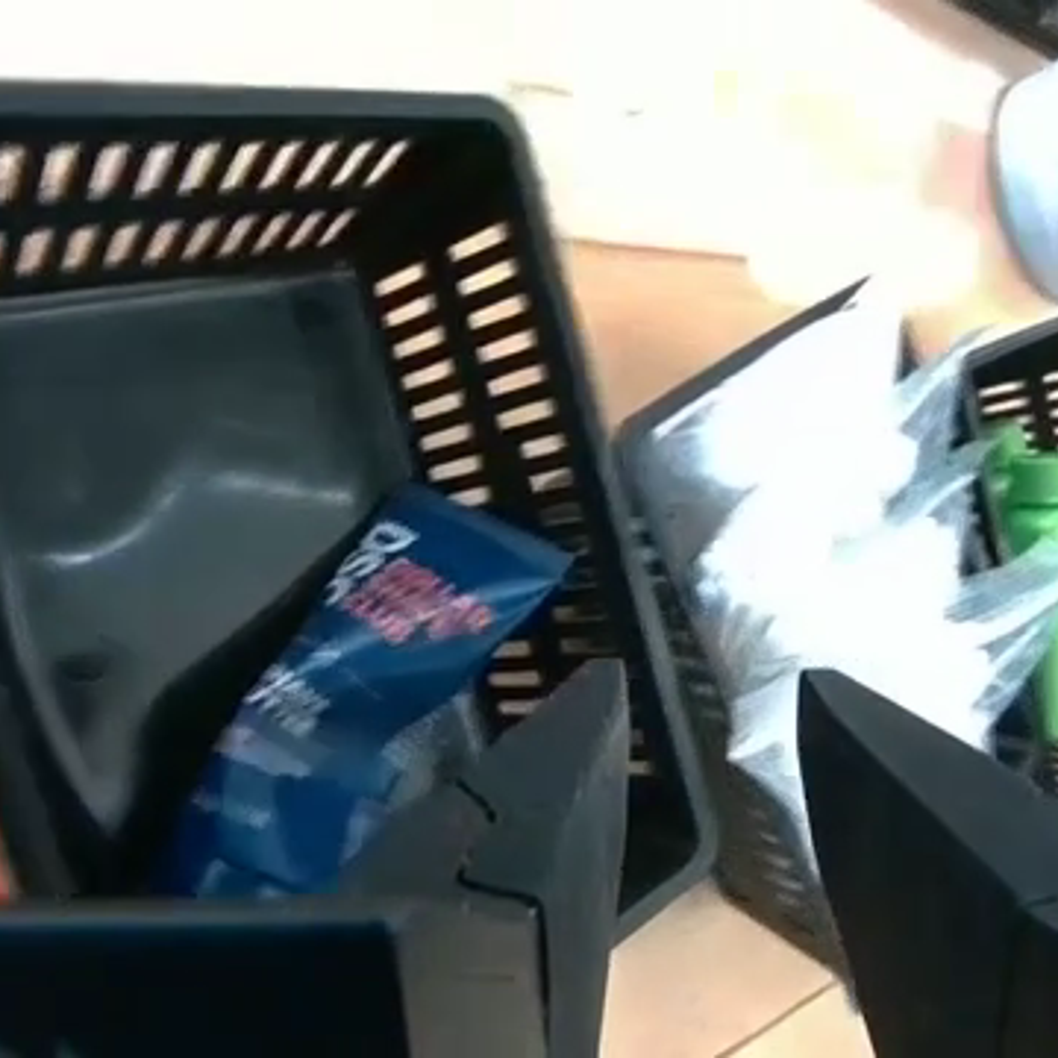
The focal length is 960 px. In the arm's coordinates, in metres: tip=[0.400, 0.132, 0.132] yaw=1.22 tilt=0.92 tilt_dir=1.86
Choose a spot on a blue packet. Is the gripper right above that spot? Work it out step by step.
Blue packet: pixel (362, 683)
Going straight down, the gripper lands at: (317, 696)
Gap right in the picture ≈ 0.008 m
Gap up in the picture ≈ 0.003 m
Picture right, in the arm's axes = (cos(yaw), sin(yaw)) = (cos(1.22), sin(1.22)) = (0.344, 0.939)
Picture up, in the arm's axes = (-sin(yaw), cos(yaw)) = (-0.939, 0.344)
Move = gap right × picture right + gap up × picture up = 0.008 × (0.344, 0.939) + 0.003 × (-0.939, 0.344) = (0.000, 0.009) m
New position = tip + move = (0.400, 0.132) + (0.000, 0.009) = (0.400, 0.141) m
Distance to move = √(0.000² + 0.009²) = 0.009 m
Lined up (within 0.02 m)? 0.009 < 0.02, so yes
